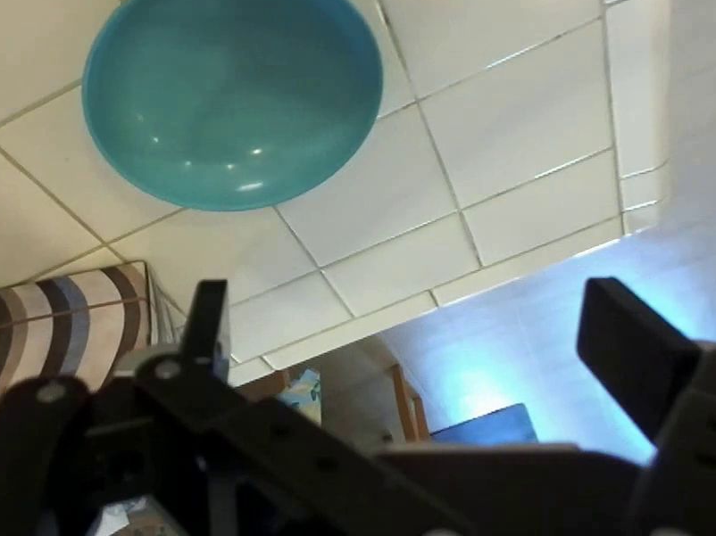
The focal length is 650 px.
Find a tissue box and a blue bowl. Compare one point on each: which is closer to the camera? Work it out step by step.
Tissue box: pixel (65, 323), depth ≈ 42.0 cm
Blue bowl: pixel (231, 75), depth ≈ 34.1 cm
Depths: 34.1 < 42.0
Answer: blue bowl
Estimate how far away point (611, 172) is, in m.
0.457
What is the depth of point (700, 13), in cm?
123.9
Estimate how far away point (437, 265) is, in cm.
51.0
